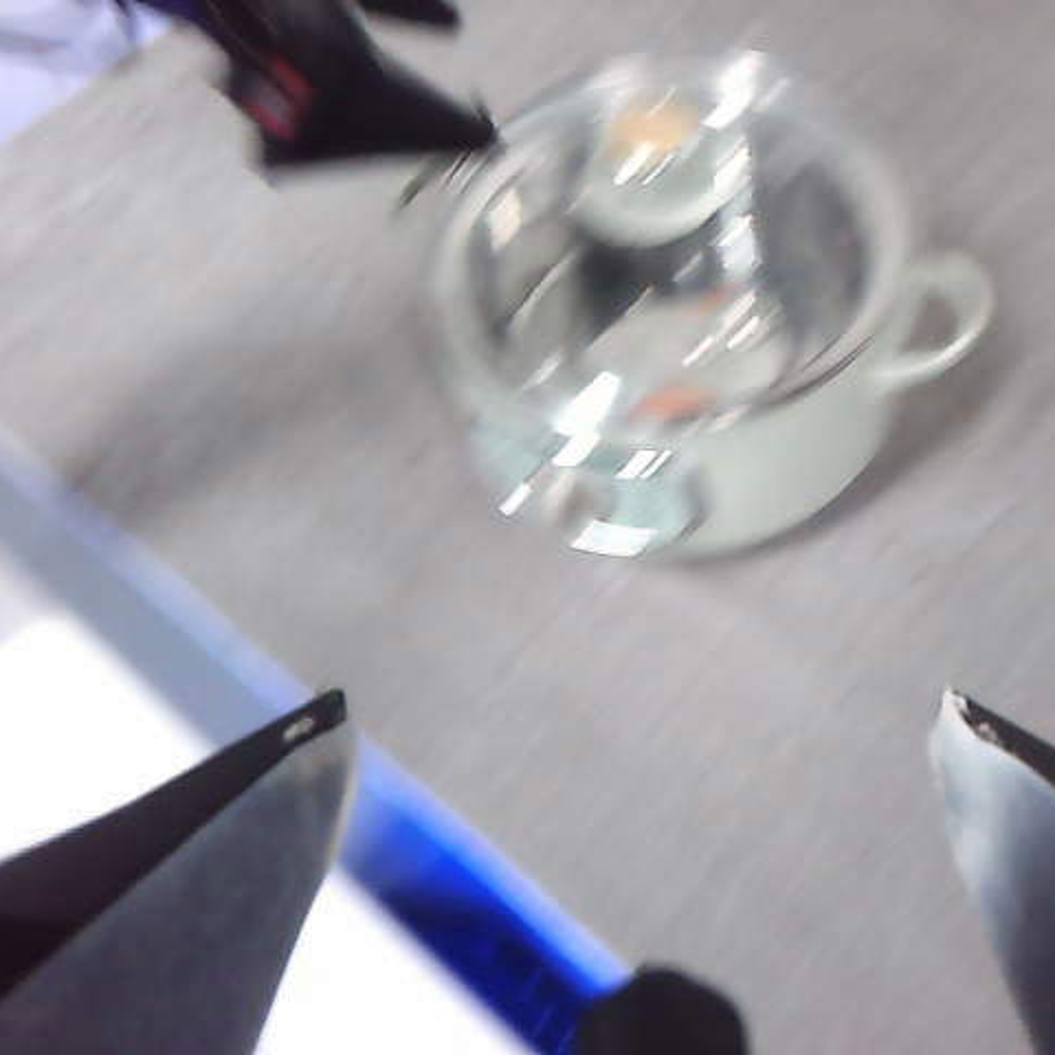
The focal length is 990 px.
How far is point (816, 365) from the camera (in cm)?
43.4
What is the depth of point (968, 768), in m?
0.120
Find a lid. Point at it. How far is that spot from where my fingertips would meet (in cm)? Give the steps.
Where the fingertips would meet: at (645, 715), depth ≈ 13.4 cm
Lid: at (572, 284), depth ≈ 59.4 cm
Ahead = object depth - fingertip depth = 59.4 - 13.4 = 46.0 cm
Right of the fingertips ≈ -4.4 cm
Down from the fingertips ≈ -17.0 cm
Total distance = sqrt(ahead^2 + right^2 + down^2) = sqrt(46.0^2 + (-4.4)^2 + (-17.0)^2) = 49.2 cm
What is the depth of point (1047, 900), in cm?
10.4
